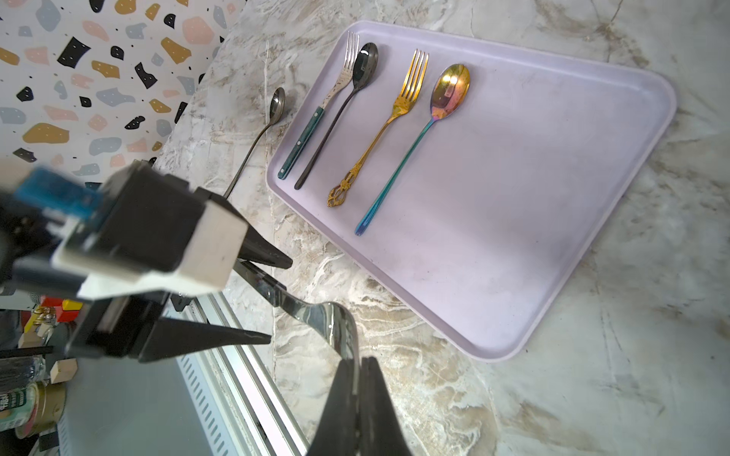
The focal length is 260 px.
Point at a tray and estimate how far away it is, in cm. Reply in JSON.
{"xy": [513, 198], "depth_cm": 24.5}
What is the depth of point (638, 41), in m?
0.23
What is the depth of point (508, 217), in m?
0.24
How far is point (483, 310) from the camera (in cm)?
23.7
